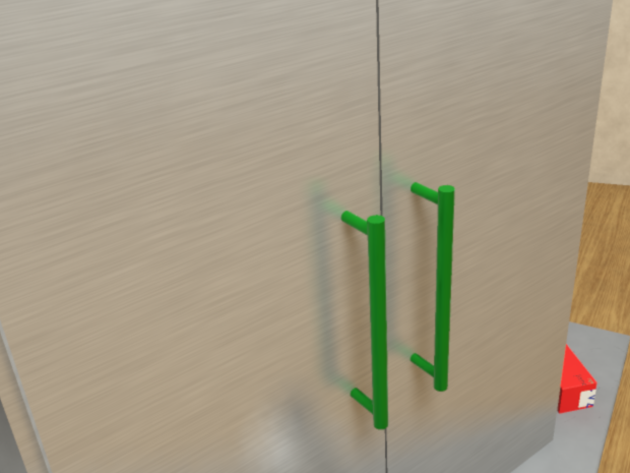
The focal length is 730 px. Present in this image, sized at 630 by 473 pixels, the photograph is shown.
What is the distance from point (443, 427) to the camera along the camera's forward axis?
2.088 feet

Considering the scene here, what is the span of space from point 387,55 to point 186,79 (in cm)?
13.3

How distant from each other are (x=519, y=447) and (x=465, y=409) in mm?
135

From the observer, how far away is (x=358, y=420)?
0.556m

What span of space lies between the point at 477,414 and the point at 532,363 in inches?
3.09

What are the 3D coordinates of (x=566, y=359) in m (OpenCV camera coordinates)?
(0.294, 0.144, 0.844)

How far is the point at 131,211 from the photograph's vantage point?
1.226ft

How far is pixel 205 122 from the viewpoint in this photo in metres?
0.380

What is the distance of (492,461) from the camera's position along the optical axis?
2.351 feet

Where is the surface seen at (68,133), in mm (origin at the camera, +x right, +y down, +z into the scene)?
(-112, -47, 339)

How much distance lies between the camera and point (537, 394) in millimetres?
722

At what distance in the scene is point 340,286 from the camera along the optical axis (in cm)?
48.8

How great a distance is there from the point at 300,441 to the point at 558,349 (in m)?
0.317

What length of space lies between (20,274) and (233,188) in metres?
0.117

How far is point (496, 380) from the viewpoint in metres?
0.662

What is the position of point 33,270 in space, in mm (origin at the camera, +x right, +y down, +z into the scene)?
(-134, 16, 354)

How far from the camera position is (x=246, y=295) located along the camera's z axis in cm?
44.1
